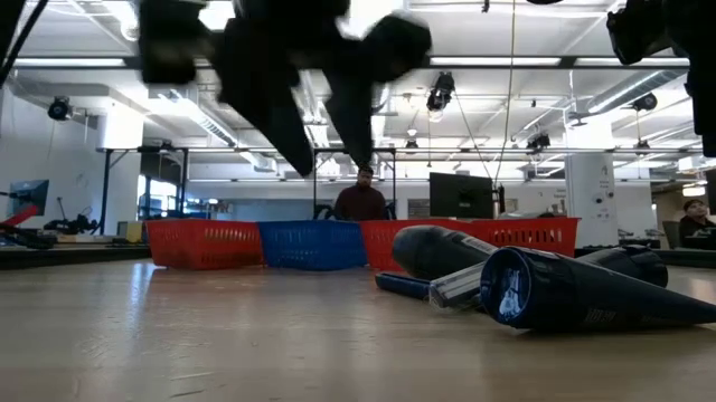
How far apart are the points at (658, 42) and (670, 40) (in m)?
0.075
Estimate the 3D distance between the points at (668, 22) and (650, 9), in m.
0.045
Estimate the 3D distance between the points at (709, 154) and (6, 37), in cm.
67.8
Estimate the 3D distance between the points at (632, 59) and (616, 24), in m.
0.053
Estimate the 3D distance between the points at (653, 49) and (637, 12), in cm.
5.9
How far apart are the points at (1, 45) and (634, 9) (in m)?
0.597
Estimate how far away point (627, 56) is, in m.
0.343
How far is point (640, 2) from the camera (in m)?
0.297
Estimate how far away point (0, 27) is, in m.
0.368
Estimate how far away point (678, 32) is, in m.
0.254
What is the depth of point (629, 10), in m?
0.302
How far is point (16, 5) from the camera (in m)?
0.372
